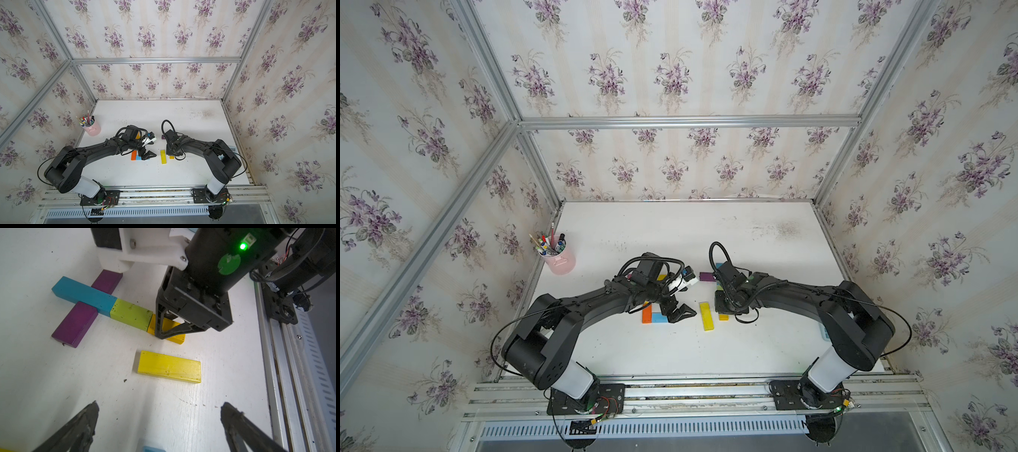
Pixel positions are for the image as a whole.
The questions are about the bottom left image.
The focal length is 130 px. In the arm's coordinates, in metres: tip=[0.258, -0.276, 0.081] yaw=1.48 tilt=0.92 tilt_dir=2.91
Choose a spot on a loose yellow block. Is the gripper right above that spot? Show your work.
Loose yellow block: at (169, 366)
Where the gripper would land: (148, 406)
Error right in the image ≈ 0.026 m
Error up in the image ≈ 0.047 m
Image right, in the arm's axes = (cos(yaw), sin(yaw)) = (cos(1.48), sin(1.48)) = (0.091, 0.996)
Image up, in the arm's axes = (-sin(yaw), cos(yaw)) = (-0.996, 0.091)
Move = error right × image right + error up × image up = 0.026 × (0.091, 0.996) + 0.047 × (-0.996, 0.091) = (-0.044, 0.030) m
Goal = tip + move = (0.258, -0.276) + (-0.044, 0.030) = (0.214, -0.246) m
Distance to move = √((-0.044)² + 0.030²) = 0.053 m
Lined up (within 0.02 m)? 0.053 ≥ 0.02, so no
